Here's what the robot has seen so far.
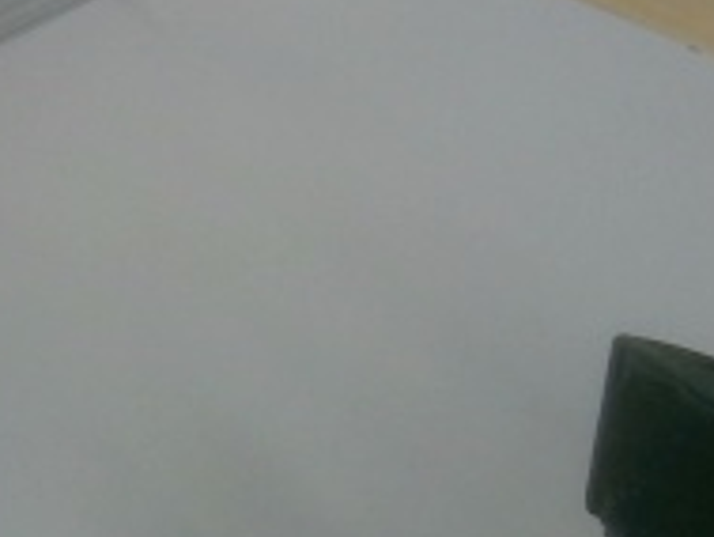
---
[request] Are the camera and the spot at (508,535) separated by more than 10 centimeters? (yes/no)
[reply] Yes
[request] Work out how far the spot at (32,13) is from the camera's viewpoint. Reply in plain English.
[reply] The depth of the spot at (32,13) is 31.2 centimeters.
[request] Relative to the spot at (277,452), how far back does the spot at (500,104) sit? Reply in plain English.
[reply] The additional distance from the camera to the spot at (500,104), beyond the spot at (277,452), is 9.7 centimeters.
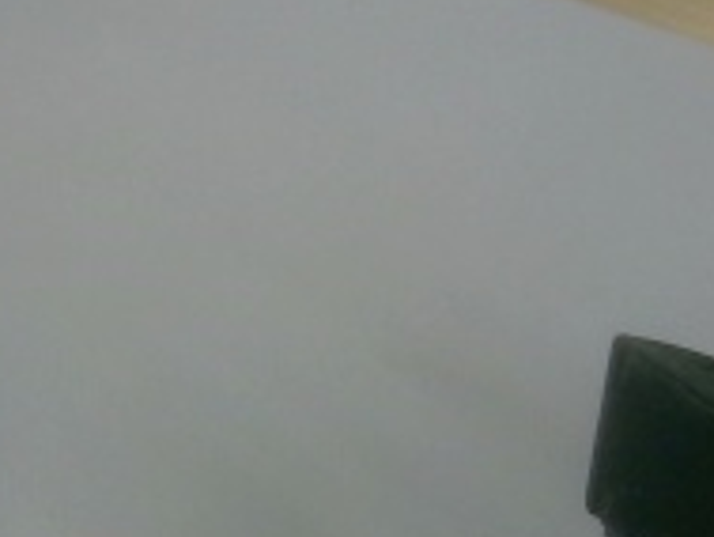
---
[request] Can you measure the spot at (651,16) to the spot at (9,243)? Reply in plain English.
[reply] Going straight from the spot at (651,16) to the spot at (9,243) covers 28.5 centimeters.
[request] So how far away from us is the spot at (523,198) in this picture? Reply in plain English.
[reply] The spot at (523,198) appears at a camera distance of 27.8 centimeters.
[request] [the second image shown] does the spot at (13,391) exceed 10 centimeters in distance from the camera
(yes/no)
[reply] Yes
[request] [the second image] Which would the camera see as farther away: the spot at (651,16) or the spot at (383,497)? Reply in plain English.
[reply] Ranking the spot at (651,16) and the spot at (383,497) by depth, the farther comes out as the spot at (651,16).
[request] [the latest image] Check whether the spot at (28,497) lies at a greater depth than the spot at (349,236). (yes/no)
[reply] No
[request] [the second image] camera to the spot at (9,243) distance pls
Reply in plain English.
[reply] As far as I can tell, the spot at (9,243) is 25.2 centimeters from the camera.
